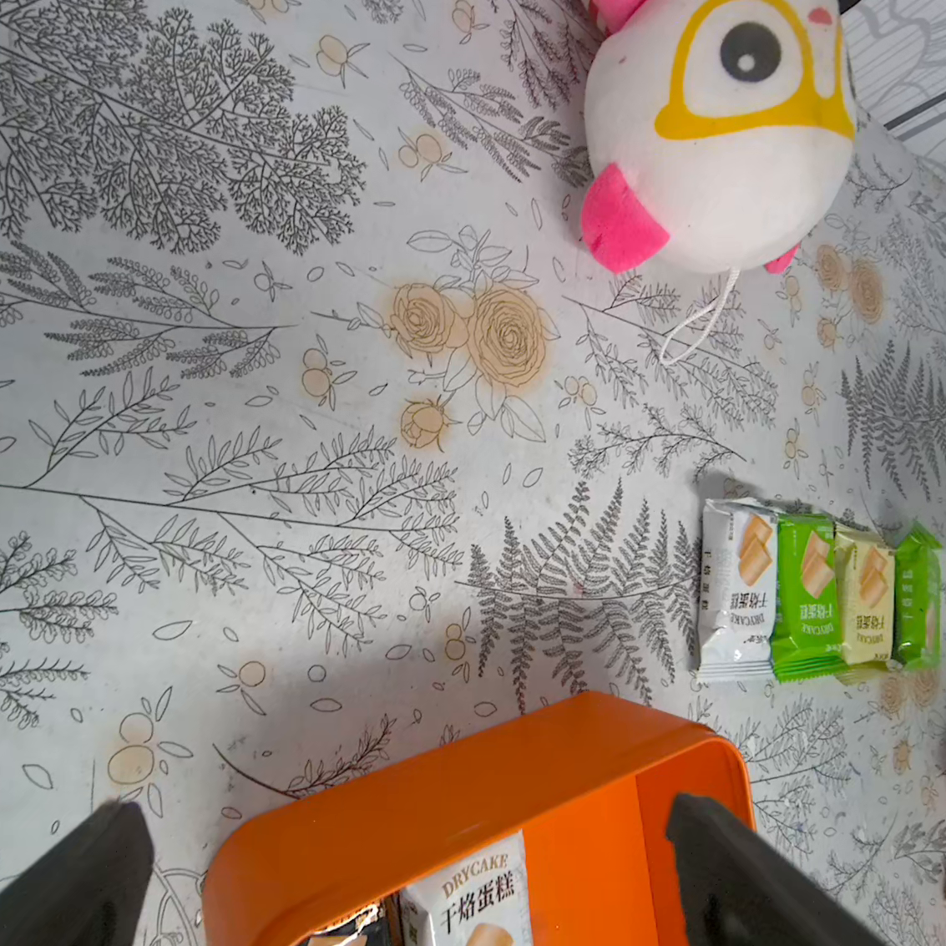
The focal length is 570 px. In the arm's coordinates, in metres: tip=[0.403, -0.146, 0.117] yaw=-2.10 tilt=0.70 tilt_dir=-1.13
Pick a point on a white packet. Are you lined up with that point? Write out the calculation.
White packet: at (473, 920)
Where the gripper would land if it went straight down: (262, 693)
Error right in the image: about 0.061 m
Error up in the image: about -0.066 m
Image right, in the arm's axes = (cos(yaw), sin(yaw)) = (cos(-2.10), sin(-2.10)) = (-0.505, -0.863)
Image up, in the arm's axes = (-sin(yaw), cos(yaw)) = (0.863, -0.505)
Move = error right * image right + error up * image up = 0.061 * (-0.505, -0.863) + (-0.066) * (0.863, -0.505) = (-0.088, -0.019) m
Target = tip + move = (0.403, -0.146) + (-0.088, -0.019) = (0.315, -0.165) m
Distance to move = sqrt((-0.088)^2 + (-0.019)^2) = 0.090 m
Lined up (within 0.02 m)? 0.090 >= 0.02, so no
